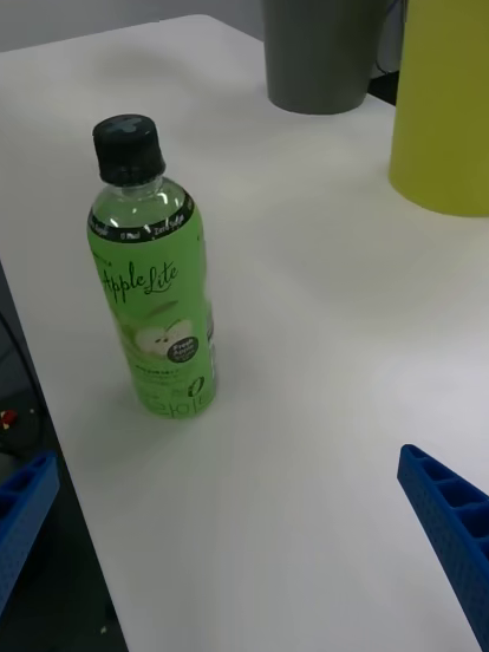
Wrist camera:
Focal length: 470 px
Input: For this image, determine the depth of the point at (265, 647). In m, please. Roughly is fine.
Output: About 0.24 metres from the camera.
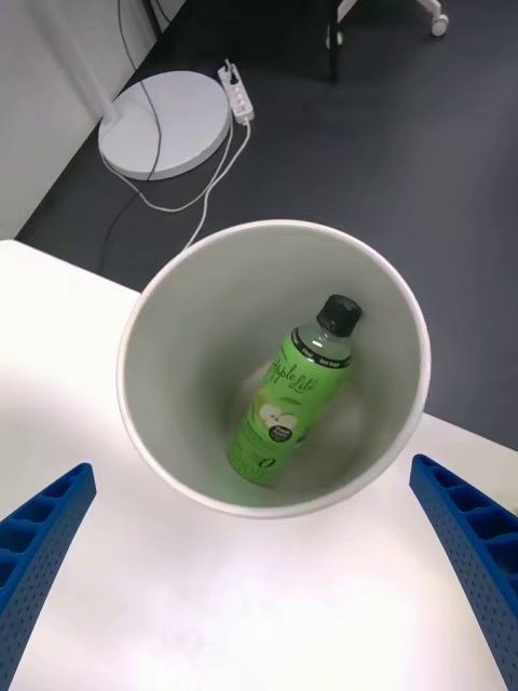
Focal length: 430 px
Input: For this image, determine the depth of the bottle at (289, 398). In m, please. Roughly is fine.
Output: About 0.36 metres from the camera.
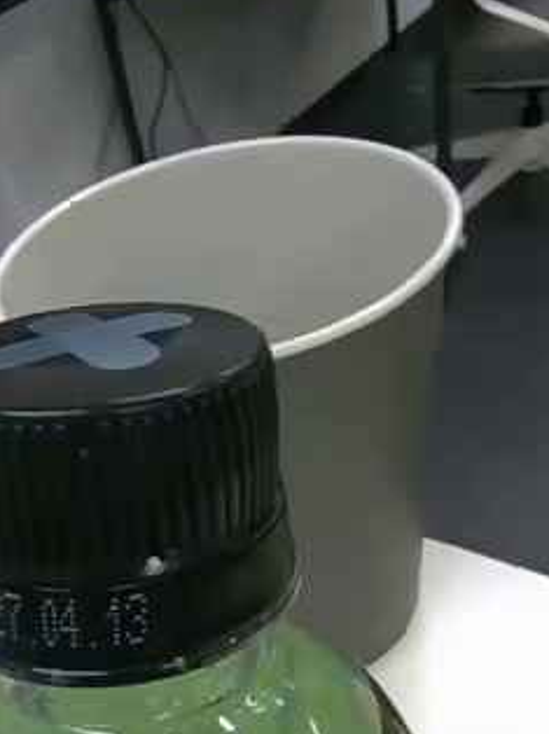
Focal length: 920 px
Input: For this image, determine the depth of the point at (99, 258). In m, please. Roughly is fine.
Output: About 0.49 metres from the camera.
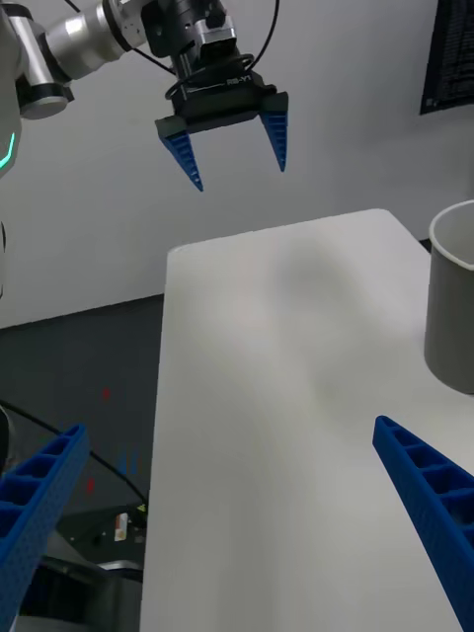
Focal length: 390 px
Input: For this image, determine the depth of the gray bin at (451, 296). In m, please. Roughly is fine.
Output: About 0.50 metres from the camera.
